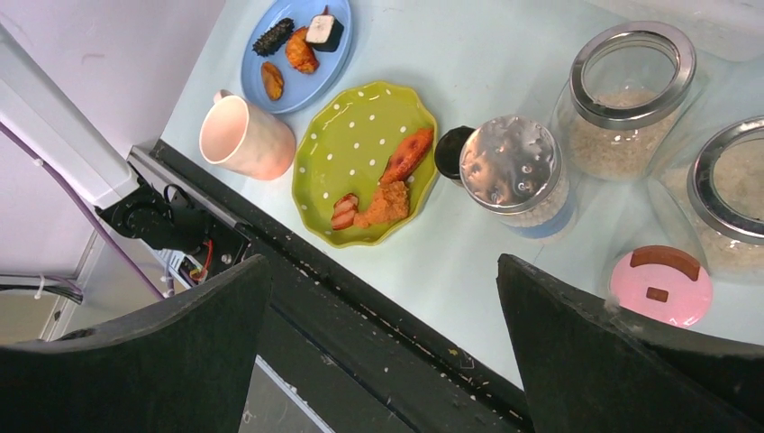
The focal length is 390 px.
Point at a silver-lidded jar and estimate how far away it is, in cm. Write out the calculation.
Position in the image: (513, 173)
Opposite edges: (496, 214), (553, 139)
Apparent span = √((553 − 496)² + (214 − 139)²) = 94 px
Actual span ≈ 5.2 cm
Depth = focal length × actual span / apparent span = 390 × 5.2 / 94 = 21.6 cm
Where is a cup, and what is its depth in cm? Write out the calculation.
Position in the image: (248, 143)
Opposite edges: (234, 170), (262, 111)
Apparent span = √((262 − 234)² + (170 − 111)²) = 65 px
Actual span ≈ 8.0 cm
Depth = focal length × actual span / apparent span = 390 × 8.0 / 65 = 48.0 cm
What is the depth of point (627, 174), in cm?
29.8
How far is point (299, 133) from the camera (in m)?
0.519
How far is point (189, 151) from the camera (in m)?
0.654
